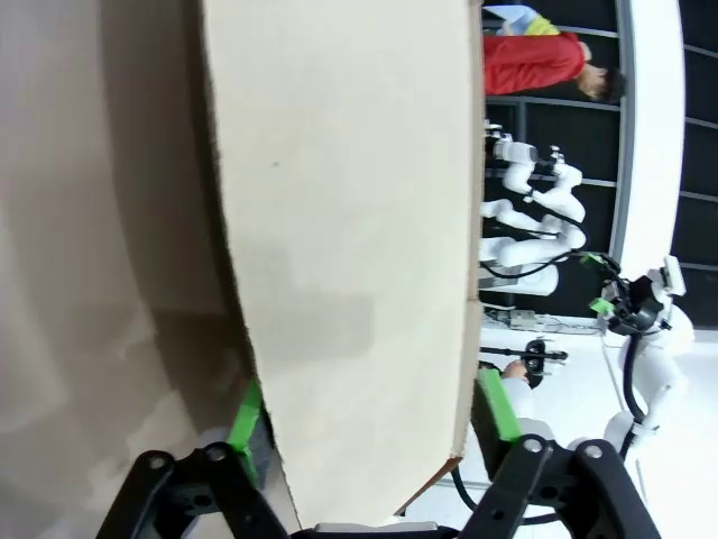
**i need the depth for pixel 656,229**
Approx. 359.5 centimeters.

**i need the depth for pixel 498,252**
Approx. 187.6 centimeters.

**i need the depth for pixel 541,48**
Approx. 166.0 centimeters.

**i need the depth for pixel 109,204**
Approx. 11.0 centimeters.

